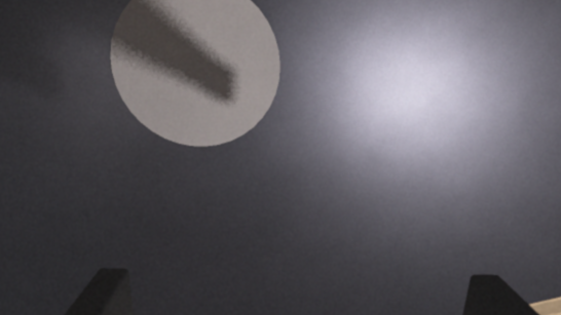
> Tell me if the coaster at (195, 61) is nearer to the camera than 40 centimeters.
Yes
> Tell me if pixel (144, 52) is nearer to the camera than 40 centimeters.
Yes
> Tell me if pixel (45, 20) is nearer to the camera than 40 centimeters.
Yes
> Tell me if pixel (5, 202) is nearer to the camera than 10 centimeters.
No
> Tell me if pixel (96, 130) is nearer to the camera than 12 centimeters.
No
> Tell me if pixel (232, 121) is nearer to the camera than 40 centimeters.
Yes
